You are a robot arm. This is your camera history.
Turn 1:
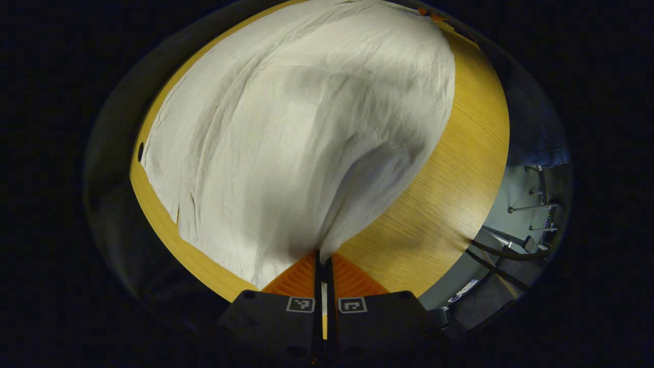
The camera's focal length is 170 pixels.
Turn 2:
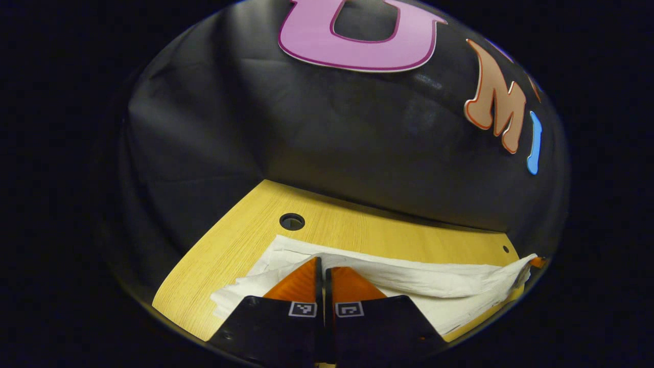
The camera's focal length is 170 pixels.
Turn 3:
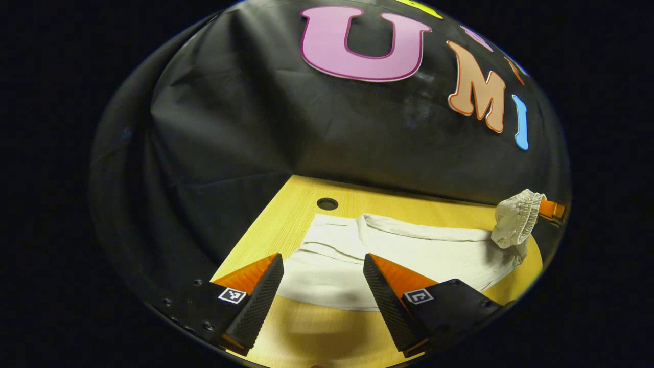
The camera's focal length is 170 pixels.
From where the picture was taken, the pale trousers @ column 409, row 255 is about 10.2 in away.
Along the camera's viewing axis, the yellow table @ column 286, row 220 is 13.2 in out.
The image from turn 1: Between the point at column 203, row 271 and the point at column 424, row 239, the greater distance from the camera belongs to the point at column 203, row 271.
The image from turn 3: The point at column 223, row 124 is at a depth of 13.3 in.
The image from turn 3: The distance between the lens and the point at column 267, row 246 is 10.3 in.
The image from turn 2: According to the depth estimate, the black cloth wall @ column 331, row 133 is 10.8 in from the camera.
